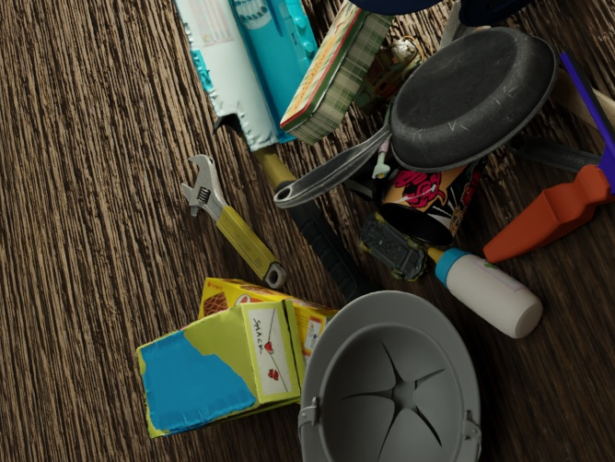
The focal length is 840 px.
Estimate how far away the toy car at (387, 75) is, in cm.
99.8
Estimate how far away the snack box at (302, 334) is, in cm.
105.1
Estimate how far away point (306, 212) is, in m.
1.02
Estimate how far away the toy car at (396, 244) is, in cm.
96.4
